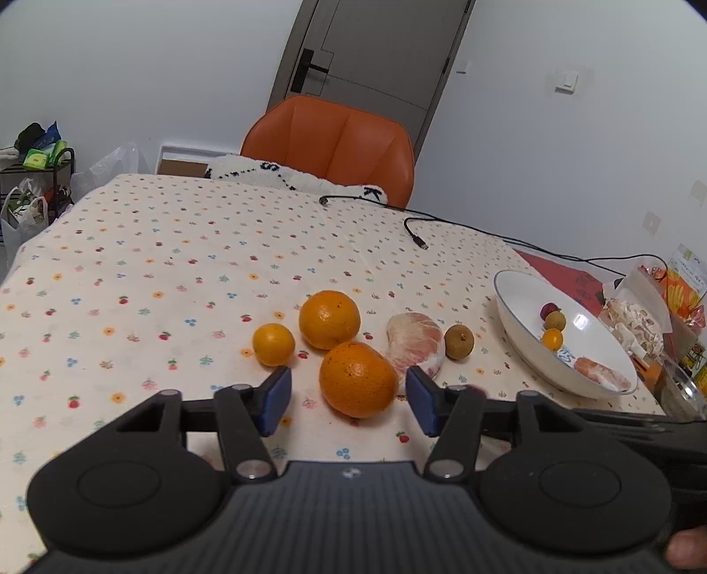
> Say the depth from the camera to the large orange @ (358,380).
approx. 15.4 centimeters
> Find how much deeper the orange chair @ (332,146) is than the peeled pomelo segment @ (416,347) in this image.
approx. 64.9 centimeters
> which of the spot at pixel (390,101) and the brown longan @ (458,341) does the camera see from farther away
the spot at pixel (390,101)
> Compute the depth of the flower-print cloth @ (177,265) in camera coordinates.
approx. 23.4 centimeters
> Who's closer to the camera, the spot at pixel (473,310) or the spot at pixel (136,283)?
the spot at pixel (136,283)
